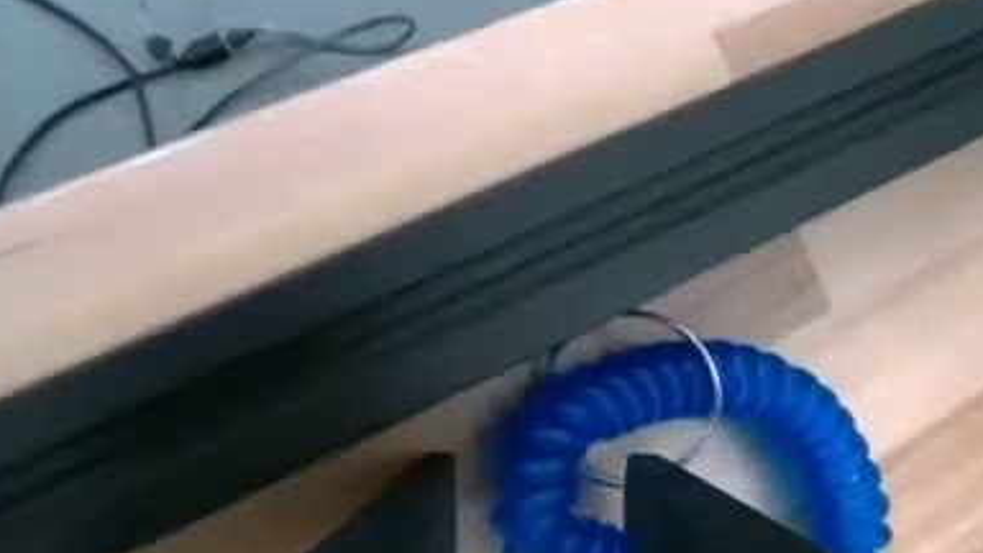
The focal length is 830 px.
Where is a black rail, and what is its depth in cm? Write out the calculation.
Position in the image: (413, 321)
Endpoints: (434, 212), (501, 370)
Apparent span = sqrt((501 - 434)^2 + (370 - 212)^2) = 172 px
Physical span ≈ 2.0 cm
Distance = focal length * physical span / apparent span = 830 * 2.0 / 172 = 9.7 cm
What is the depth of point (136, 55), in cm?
83.4
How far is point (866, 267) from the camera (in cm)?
12.9
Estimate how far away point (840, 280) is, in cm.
12.8
